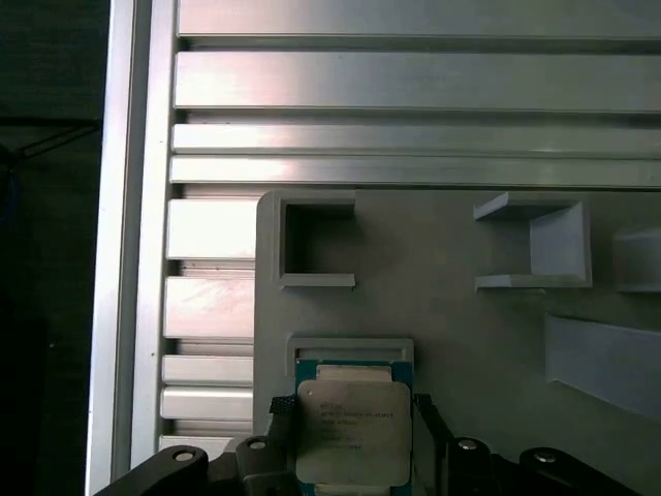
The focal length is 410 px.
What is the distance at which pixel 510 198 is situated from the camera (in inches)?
6.47

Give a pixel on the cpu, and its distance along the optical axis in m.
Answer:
(349, 433), 0.151 m

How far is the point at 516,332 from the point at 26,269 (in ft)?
4.076

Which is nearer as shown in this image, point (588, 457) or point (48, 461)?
point (588, 457)

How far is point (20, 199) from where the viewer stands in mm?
1083

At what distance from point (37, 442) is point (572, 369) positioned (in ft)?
4.192

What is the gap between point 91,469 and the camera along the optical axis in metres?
0.202

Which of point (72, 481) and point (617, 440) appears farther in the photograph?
point (72, 481)

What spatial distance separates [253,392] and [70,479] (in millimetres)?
1161

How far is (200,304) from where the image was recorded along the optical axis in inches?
8.20

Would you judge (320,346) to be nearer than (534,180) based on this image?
Yes

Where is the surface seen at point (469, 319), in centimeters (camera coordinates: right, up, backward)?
(6.8, -3.3, -19.8)

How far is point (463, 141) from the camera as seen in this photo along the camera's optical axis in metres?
0.212

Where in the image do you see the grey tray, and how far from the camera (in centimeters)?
(444, 310), 19.9 centimeters

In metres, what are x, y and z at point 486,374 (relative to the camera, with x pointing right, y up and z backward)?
(0.076, -0.059, -0.196)

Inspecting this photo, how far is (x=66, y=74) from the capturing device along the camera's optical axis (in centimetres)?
112.0

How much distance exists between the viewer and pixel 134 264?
21.2 centimetres

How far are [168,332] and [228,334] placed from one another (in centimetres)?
3.1

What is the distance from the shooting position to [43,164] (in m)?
1.089
